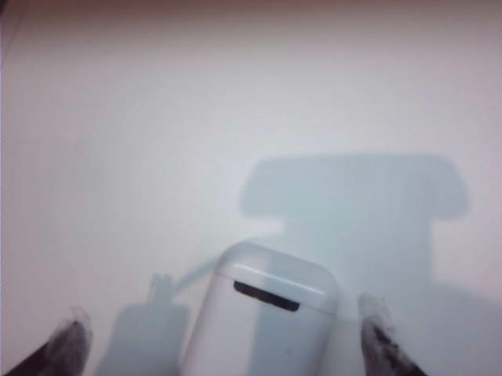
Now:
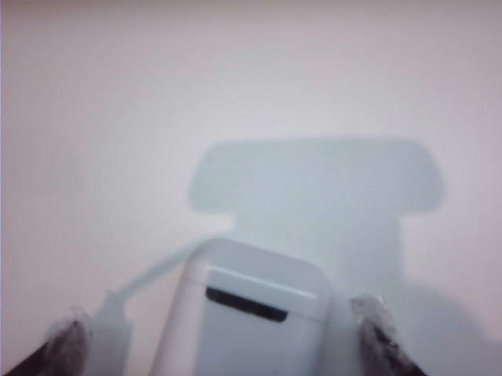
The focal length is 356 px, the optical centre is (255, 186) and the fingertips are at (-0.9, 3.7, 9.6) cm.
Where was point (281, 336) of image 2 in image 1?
[294, 323]
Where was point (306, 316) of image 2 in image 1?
[315, 308]
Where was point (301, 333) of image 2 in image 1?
[310, 321]
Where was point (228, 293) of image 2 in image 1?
[251, 286]
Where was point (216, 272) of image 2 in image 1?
[242, 270]
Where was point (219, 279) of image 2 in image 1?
[244, 275]
